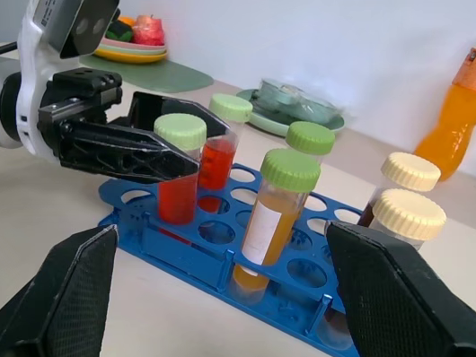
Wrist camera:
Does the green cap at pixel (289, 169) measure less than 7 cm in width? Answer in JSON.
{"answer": true}
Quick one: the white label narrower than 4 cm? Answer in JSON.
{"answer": true}
